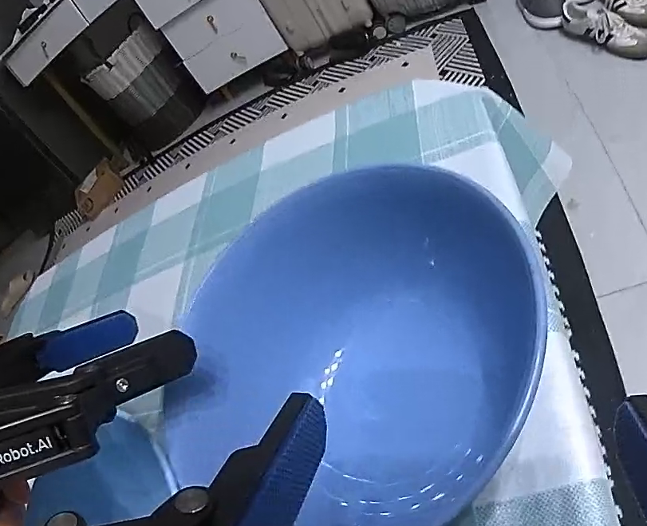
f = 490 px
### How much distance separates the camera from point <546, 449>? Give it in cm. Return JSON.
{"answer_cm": 21.0}

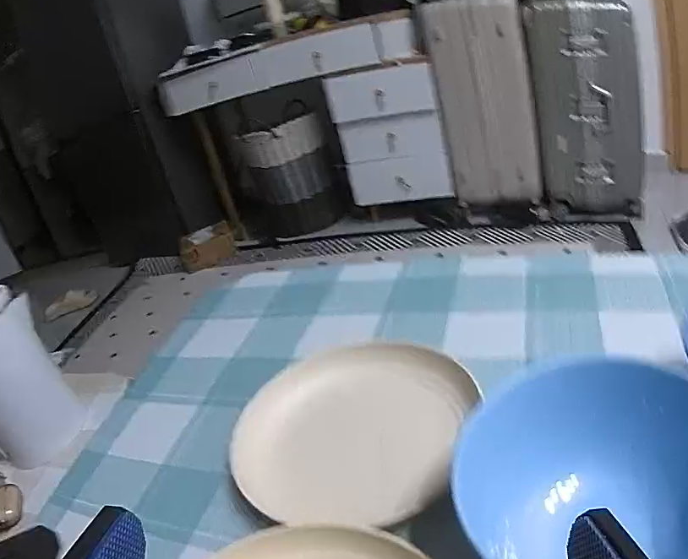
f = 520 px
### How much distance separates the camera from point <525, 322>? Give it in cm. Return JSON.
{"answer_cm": 49.8}

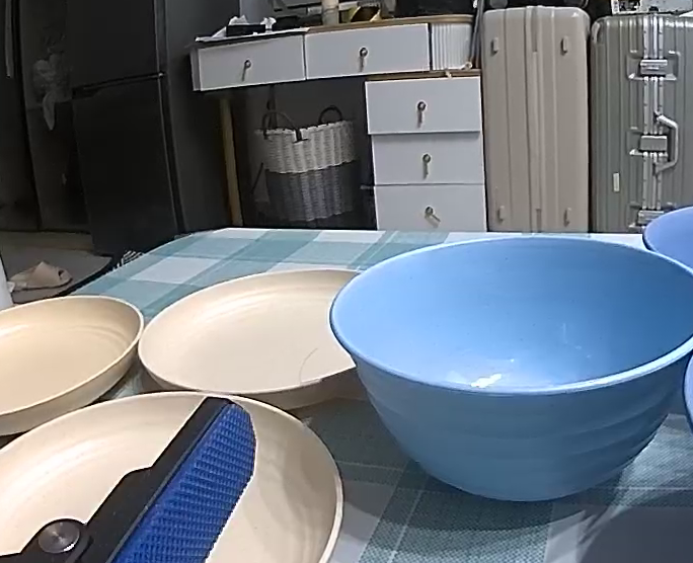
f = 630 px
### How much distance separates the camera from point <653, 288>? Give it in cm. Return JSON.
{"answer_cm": 29.3}

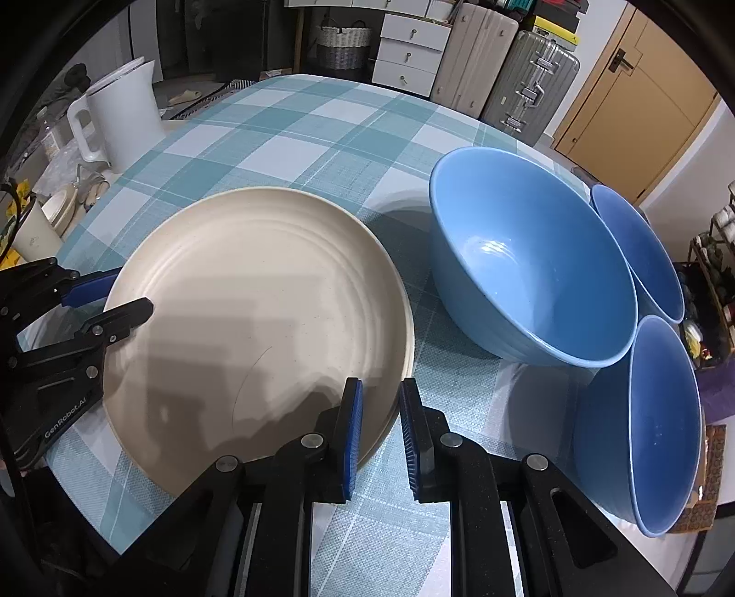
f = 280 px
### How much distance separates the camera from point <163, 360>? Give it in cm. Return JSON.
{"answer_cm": 14.7}

